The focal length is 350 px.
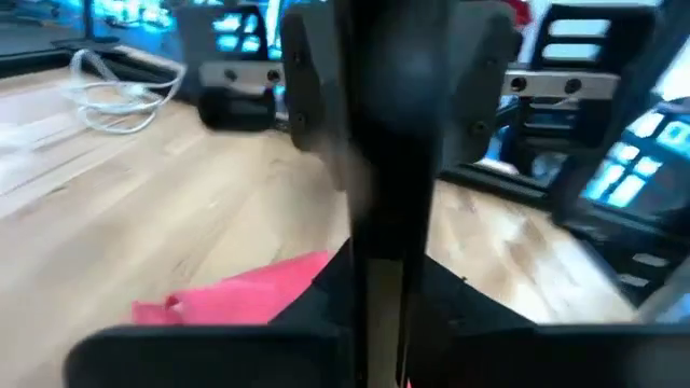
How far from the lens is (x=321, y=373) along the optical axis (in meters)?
0.037

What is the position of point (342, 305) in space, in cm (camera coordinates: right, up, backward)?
(-0.1, -2.0, -6.5)

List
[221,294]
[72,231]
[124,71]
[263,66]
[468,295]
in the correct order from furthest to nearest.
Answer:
[124,71] > [72,231] > [221,294] > [263,66] > [468,295]

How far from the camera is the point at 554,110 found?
0.494 feet

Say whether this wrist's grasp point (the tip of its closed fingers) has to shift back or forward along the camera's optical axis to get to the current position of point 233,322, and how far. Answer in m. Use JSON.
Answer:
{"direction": "forward", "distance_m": 0.074}

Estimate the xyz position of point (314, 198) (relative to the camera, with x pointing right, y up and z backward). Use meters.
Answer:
(-0.035, -0.001, -0.361)

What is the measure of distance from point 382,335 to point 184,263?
0.661 feet

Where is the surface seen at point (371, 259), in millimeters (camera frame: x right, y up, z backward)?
(5, -12, -70)

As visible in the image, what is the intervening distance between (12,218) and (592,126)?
1.122 ft

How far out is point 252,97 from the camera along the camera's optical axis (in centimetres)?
17.2

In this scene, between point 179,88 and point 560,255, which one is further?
point 179,88

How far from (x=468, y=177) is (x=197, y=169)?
0.357 m

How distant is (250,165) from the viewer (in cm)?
38.1

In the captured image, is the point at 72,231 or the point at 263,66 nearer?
the point at 263,66

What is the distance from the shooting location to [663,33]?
15.23 inches

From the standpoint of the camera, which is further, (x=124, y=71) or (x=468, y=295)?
(x=124, y=71)

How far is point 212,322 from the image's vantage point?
176mm

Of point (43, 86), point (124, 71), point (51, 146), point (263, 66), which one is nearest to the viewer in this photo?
point (263, 66)

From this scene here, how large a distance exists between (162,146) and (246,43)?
0.836ft

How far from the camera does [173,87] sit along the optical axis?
468mm

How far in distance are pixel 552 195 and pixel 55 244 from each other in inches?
22.20

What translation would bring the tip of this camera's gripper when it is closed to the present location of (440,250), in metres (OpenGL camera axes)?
(0.081, -0.033, -0.233)

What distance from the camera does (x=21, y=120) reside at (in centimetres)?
33.0

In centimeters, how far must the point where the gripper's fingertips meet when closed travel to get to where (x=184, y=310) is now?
11.6

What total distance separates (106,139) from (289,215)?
0.664 feet

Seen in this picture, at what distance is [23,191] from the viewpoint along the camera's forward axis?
254 millimetres

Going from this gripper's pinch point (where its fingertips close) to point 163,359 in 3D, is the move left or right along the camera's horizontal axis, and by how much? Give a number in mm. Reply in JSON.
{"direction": "left", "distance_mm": 30}
